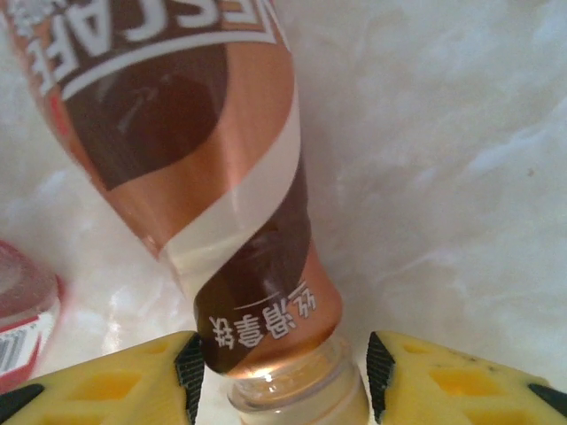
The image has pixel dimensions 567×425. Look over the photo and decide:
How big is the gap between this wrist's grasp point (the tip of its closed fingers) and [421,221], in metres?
0.051

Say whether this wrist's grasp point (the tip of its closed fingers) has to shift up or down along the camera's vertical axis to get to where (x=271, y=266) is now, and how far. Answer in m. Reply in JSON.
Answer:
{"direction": "up", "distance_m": 0.025}

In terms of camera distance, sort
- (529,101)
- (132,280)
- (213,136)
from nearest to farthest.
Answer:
(213,136)
(529,101)
(132,280)

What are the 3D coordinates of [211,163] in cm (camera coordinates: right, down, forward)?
(-1.3, -1.0, 6.3)

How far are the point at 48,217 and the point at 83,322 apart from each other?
1.70 inches

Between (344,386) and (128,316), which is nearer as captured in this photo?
(344,386)

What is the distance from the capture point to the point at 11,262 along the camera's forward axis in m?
0.126

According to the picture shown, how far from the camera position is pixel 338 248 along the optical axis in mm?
104

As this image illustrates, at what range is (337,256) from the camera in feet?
0.341

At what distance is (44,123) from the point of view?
5.27 inches

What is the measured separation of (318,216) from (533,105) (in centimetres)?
6.3

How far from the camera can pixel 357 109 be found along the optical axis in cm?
10.1

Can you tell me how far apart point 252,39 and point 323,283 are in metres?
0.058

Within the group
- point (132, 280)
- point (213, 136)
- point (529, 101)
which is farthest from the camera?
point (132, 280)

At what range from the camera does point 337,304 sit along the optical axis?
91 millimetres

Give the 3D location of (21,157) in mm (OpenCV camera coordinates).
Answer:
(-105, -24, 138)

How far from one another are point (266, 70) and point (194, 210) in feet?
0.095

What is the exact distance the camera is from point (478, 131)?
0.092 m

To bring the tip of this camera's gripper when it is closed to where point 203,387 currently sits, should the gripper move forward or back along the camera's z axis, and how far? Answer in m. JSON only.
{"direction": "forward", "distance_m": 0.024}

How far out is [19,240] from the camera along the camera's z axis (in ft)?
0.457

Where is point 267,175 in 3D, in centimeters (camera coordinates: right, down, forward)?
(-0.3, -0.8, 6.9)

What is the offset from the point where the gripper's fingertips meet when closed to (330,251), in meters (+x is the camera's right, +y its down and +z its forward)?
(0.013, -0.025, 0.011)

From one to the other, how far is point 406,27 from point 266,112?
59 millimetres

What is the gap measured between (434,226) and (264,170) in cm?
5.5

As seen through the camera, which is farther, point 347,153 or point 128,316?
point 128,316

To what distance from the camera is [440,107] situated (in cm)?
9.5

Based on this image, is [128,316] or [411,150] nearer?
[411,150]
